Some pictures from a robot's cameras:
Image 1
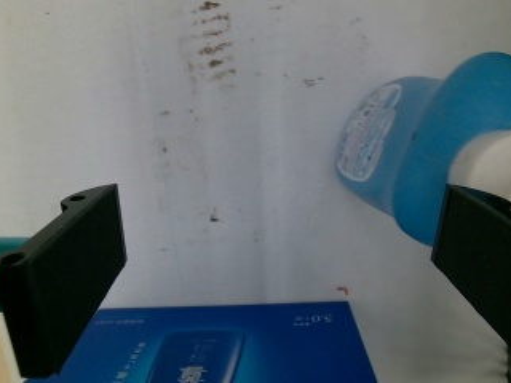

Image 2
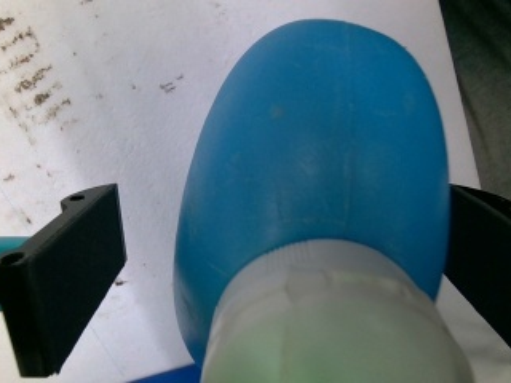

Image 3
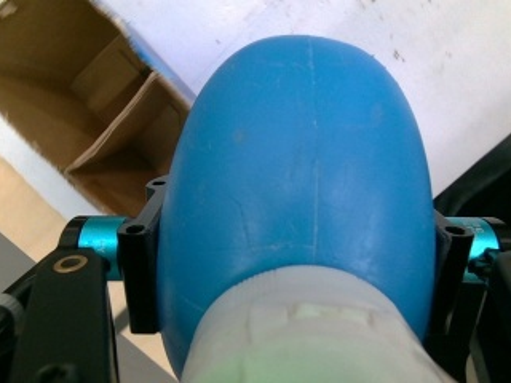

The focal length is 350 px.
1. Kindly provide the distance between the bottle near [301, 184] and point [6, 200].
Best guess: 483 mm.
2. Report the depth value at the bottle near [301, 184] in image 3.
That's 72 mm.
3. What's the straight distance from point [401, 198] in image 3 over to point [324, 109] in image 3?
26 mm or so.
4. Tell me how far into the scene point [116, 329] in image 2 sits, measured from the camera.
Estimated at 266 mm.
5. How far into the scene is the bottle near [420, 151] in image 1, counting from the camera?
The bottle near [420, 151] in image 1 sits about 138 mm away.
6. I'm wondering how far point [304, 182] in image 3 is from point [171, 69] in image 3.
Approximately 354 mm.
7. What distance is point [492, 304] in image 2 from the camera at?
About 81 mm.
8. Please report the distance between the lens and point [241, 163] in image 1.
Maybe 308 mm.
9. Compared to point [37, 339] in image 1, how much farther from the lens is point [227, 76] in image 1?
It's 228 mm deeper.
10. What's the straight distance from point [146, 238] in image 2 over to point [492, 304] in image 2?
210 mm or so.
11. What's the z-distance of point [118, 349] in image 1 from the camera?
275 mm.
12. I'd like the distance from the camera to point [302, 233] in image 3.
That's 70 mm.
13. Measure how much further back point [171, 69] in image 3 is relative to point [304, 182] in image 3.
The gap is 311 mm.
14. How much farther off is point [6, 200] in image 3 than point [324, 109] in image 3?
About 352 mm further away.
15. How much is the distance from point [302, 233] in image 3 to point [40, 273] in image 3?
Around 53 mm.
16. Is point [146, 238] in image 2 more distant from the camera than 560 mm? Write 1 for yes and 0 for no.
0
